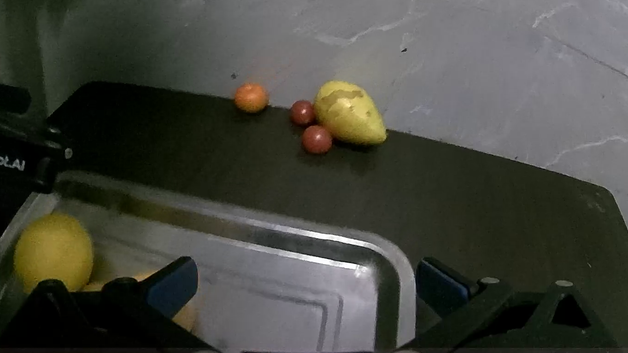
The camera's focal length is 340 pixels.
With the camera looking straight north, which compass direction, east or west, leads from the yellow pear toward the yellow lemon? West.
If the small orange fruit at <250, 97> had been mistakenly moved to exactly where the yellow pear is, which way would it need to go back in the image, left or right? Left.
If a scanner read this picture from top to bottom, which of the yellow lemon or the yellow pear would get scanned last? The yellow lemon.
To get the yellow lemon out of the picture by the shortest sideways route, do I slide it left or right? Left.
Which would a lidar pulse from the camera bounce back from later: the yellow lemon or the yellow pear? The yellow pear.
